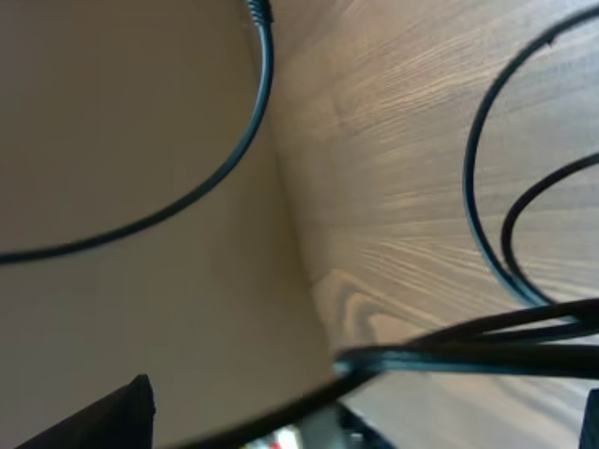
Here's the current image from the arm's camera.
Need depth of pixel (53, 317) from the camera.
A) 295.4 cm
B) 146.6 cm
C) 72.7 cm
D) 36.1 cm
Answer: C
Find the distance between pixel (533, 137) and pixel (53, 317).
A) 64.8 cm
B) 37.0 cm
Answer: A
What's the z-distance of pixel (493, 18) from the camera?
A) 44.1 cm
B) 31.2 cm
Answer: B
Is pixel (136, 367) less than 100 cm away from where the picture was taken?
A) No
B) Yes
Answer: B
